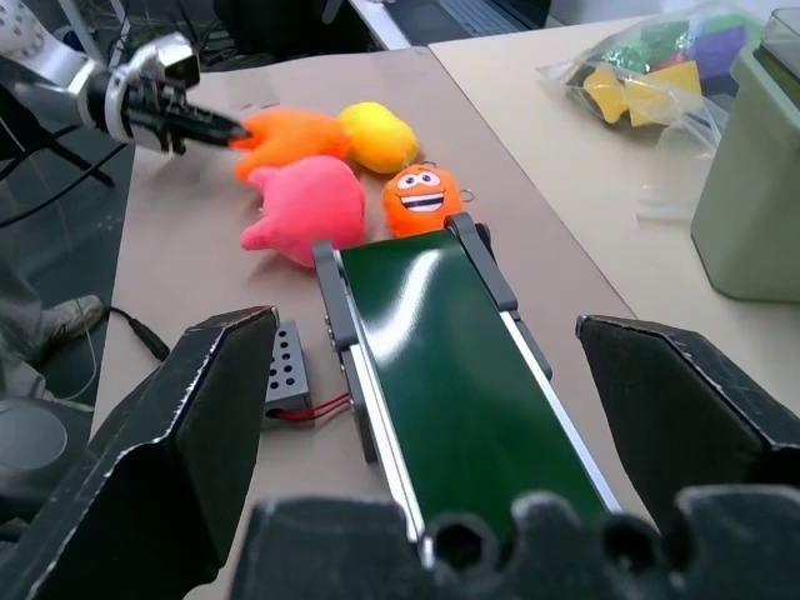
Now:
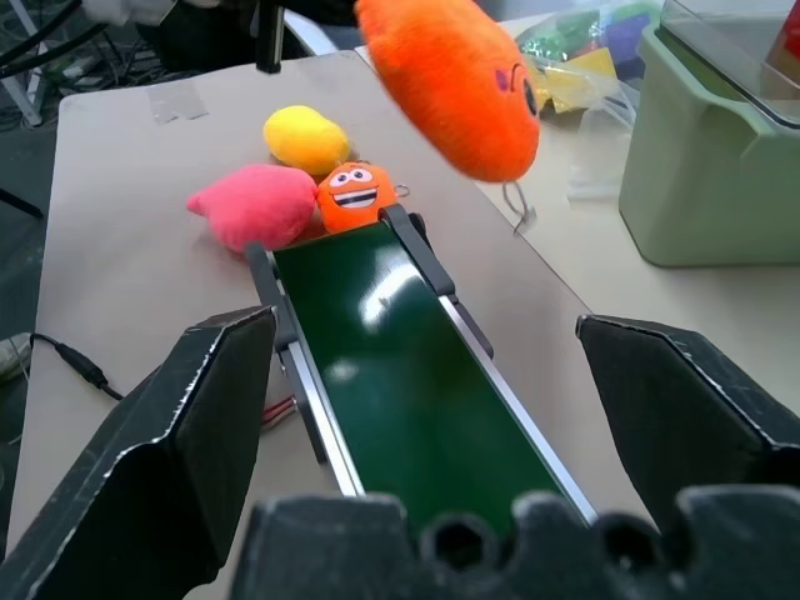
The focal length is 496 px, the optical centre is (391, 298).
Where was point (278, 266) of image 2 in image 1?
[343, 265]
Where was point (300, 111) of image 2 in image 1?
[372, 108]
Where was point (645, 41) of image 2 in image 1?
[741, 62]
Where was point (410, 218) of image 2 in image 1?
[477, 228]
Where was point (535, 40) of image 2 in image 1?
[617, 49]
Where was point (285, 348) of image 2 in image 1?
[346, 348]
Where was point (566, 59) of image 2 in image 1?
[649, 71]
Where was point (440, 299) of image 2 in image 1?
[502, 314]
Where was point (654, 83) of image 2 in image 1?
[746, 105]
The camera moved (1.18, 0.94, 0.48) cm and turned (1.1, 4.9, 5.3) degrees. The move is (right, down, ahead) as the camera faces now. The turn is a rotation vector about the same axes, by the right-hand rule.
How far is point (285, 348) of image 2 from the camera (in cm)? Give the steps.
Same point in image 1: (346, 348)
Lens distortion: small
Without the rotation = (346, 348) rotated by (-1.1, -4.9, -5.3) degrees = (308, 364)
Disparity in x = 308 - 285 = 23 px
Pixels from centre = 308 - 391 = -83 px
Depth = (focal length * move right - pixels from centre * move ahead) / disparity = (496 * 1.18 - (-83) * 0.48) / 23 = (585.28 - (-39.84)) / 23 = 625.12 / 23 = 27.2 cm
